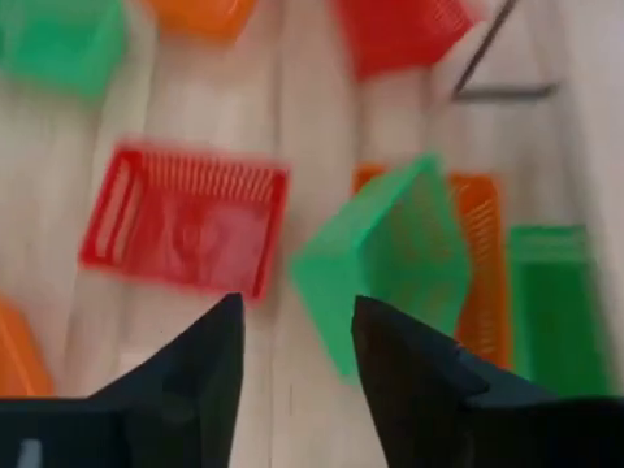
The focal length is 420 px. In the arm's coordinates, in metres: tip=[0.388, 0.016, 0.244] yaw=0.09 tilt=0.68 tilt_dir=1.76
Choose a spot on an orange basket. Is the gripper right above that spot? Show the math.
Orange basket: at (484, 326)
Spot straight below the gripper: (299, 353)
Error right in the picture ≈ 0.145 m
Error up in the picture ≈ 0.018 m
Picture right, in the arm's axes = (cos(yaw), sin(yaw)) = (cos(0.09), sin(0.09)) = (0.996, 0.090)
Picture up, in the arm's axes = (-sin(yaw), cos(yaw)) = (-0.090, 0.996)
Move = error right × picture right + error up × picture up = 0.145 × (0.996, 0.090) + 0.018 × (-0.090, 0.996) = (0.143, 0.031) m
Target = tip + move = (0.388, 0.016) + (0.143, 0.031) = (0.531, 0.047) m
Distance to move = √(0.143² + 0.031²) = 0.146 m
Lined up (within 0.02 m)? 0.146 ≥ 0.02, so no
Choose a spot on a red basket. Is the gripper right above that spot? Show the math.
Red basket: at (183, 228)
Spot straight below the gripper: (299, 353)
Error right in the picture ≈ -0.104 m
Error up in the picture ≈ 0.113 m
Picture right, in the arm's axes = (cos(yaw), sin(yaw)) = (cos(0.09), sin(0.09)) = (0.996, 0.090)
Picture up, in the arm's axes = (-sin(yaw), cos(yaw)) = (-0.090, 0.996)
Move = error right × picture right + error up × picture up = -0.104 × (0.996, 0.090) + 0.113 × (-0.090, 0.996) = (-0.114, 0.103) m
Target = tip + move = (0.388, 0.016) + (-0.114, 0.103) = (0.274, 0.119) m
Distance to move = √((-0.114)² + 0.103²) = 0.154 m
Lined up (within 0.02 m)? 0.154 ≥ 0.02, so no
